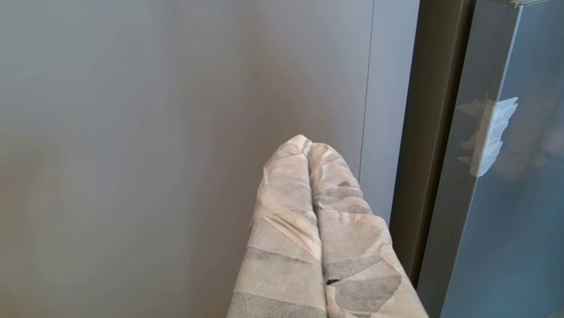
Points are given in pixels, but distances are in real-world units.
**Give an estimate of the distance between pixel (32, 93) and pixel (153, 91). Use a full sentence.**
Pixel (32, 93) and pixel (153, 91) sit about 9 cm from each other.

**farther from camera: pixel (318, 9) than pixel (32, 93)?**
yes

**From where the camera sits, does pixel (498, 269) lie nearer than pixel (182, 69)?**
no

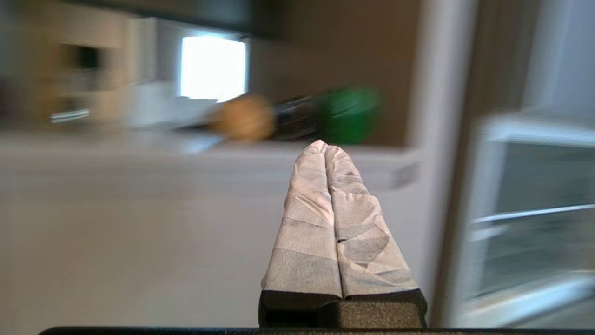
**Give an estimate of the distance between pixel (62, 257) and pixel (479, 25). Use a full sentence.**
Pixel (62, 257) and pixel (479, 25) sit about 52 cm from each other.

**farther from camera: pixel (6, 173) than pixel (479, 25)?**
no

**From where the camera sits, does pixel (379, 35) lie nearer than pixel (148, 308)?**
no

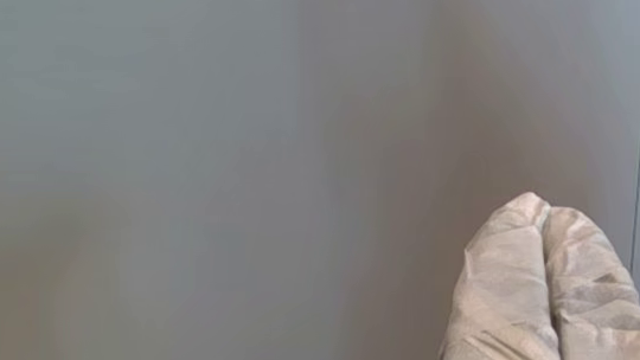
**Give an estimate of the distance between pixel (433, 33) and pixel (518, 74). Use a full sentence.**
Pixel (433, 33) and pixel (518, 74) sit about 6 cm from each other.

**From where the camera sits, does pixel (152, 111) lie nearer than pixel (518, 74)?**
yes

